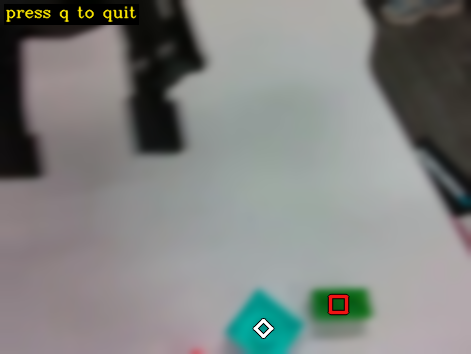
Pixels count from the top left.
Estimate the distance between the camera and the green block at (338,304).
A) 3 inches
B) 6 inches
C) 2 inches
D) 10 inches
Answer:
D
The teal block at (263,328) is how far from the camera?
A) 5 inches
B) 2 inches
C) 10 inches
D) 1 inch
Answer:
C
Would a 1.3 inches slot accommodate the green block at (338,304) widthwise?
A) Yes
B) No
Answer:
A
